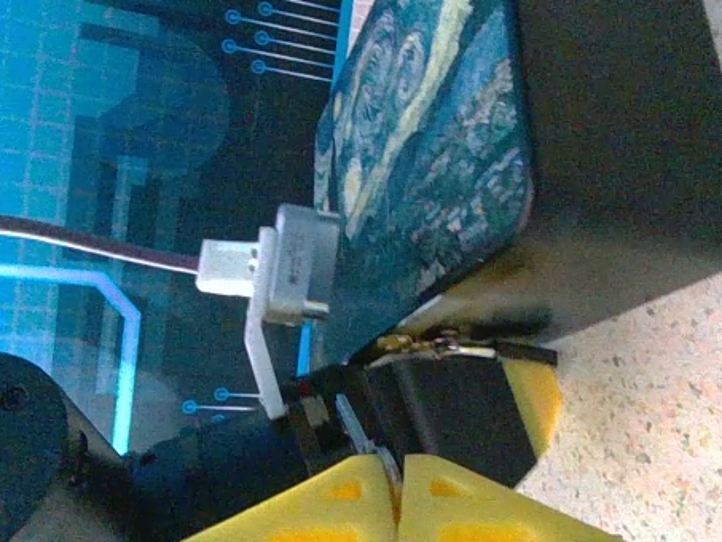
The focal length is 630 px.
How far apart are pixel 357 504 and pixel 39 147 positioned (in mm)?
787

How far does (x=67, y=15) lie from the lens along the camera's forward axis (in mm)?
736

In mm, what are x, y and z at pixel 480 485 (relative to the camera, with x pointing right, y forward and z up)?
(15, 79, -27)

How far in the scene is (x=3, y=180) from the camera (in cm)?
73.8

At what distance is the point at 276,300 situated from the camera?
0.755 ft

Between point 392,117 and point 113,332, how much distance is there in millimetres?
631

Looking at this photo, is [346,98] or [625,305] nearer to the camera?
[625,305]

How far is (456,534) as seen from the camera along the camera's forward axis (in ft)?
0.23

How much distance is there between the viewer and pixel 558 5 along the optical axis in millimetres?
176

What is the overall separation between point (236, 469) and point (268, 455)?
0.037 ft

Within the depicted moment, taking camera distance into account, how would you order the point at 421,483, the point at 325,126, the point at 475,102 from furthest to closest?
the point at 325,126 → the point at 475,102 → the point at 421,483

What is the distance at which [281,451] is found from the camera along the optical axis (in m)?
0.21

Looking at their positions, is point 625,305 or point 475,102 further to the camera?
point 625,305

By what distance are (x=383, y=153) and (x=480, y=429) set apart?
0.426ft

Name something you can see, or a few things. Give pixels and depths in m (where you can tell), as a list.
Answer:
- cable (50, 235)
- key (356, 424): 0.207 m

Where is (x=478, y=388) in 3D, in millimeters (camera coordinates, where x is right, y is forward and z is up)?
(39, 205, -39)

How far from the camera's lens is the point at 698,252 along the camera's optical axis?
0.583 ft

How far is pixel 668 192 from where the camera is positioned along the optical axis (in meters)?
0.17
